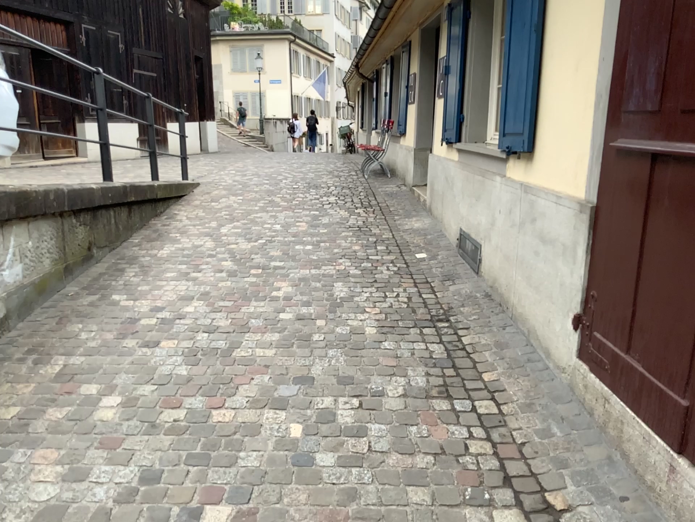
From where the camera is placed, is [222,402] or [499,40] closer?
[222,402]

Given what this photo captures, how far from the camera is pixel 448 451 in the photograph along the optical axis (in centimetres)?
234

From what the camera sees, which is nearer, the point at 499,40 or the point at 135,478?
the point at 135,478

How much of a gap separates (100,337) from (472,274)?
8.65ft

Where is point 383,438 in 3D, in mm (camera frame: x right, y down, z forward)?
(175, 749, 2422)

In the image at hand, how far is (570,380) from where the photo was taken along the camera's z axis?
101 inches

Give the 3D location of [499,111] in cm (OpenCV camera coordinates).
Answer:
(94, -89, 340)

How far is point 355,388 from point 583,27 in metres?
1.93

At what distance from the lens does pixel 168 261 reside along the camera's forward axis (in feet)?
15.7

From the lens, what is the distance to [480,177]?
12.9 ft

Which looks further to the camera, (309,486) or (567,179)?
(567,179)

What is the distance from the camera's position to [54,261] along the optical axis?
157 inches

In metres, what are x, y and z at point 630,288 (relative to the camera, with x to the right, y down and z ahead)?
(1.05, 0.10, 2.07)

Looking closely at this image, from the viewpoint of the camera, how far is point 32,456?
2.26m

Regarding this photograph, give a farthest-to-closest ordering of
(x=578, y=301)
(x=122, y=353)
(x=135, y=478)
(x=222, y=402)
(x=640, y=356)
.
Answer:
(x=122, y=353)
(x=222, y=402)
(x=578, y=301)
(x=135, y=478)
(x=640, y=356)

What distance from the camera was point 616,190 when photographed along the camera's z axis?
2.15 meters

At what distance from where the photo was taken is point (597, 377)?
7.57 ft

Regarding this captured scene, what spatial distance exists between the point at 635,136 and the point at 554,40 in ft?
3.09

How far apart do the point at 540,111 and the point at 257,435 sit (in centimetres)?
209

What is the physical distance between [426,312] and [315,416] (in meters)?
1.42

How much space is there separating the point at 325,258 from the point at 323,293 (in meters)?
0.90

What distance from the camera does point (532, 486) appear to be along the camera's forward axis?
2.13 meters

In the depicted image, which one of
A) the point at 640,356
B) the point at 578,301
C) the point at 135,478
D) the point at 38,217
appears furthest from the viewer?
the point at 38,217
